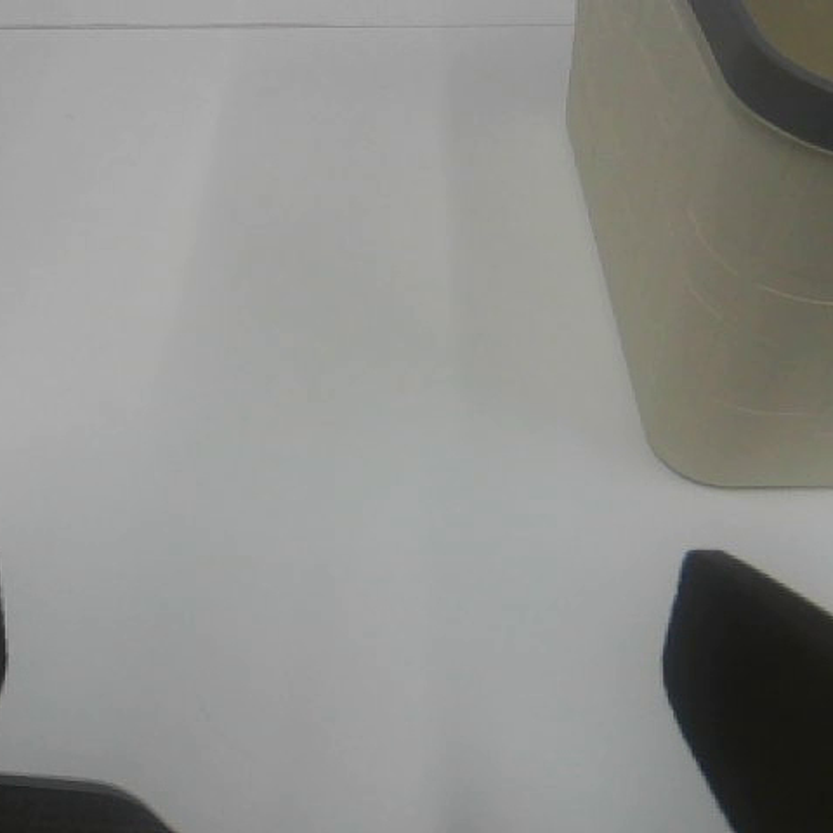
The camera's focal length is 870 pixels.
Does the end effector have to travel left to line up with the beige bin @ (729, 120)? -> No.
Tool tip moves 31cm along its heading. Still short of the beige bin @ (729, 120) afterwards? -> No.
